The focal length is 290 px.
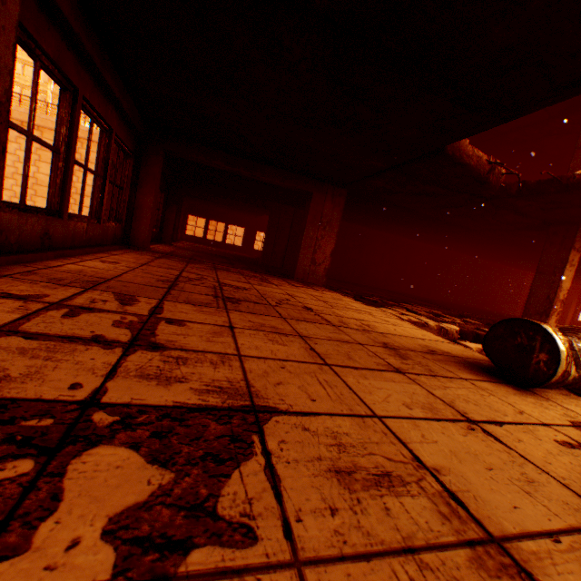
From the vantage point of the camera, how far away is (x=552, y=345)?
82.7 inches

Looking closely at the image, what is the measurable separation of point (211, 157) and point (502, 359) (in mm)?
6790

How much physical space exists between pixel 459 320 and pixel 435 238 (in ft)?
20.2

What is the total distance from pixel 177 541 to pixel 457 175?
615 cm

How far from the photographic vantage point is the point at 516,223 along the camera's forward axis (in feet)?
24.9

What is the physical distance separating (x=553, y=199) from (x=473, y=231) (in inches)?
163

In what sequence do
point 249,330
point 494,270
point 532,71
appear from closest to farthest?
point 249,330, point 532,71, point 494,270

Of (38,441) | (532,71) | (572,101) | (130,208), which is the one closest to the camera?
(38,441)

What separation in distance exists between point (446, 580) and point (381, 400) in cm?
84

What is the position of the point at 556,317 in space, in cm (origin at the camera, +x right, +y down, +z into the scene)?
(638, 64, 695)

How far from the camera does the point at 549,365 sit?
210 cm

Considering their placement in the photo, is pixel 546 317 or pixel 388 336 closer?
pixel 388 336

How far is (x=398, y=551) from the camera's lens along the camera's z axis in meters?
0.67

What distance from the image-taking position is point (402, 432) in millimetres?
1198

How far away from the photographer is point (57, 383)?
102 cm

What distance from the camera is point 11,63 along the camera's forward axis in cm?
210

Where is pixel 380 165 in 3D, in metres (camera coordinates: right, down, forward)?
(1.73, -2.39, 5.56)

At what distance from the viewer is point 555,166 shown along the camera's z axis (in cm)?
1024

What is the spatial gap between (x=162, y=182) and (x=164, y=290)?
340 inches

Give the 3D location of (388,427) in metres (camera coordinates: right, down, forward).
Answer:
(0.41, 0.57, 1.22)

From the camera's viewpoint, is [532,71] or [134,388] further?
[532,71]

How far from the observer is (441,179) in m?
5.54

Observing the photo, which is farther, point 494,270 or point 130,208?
point 494,270
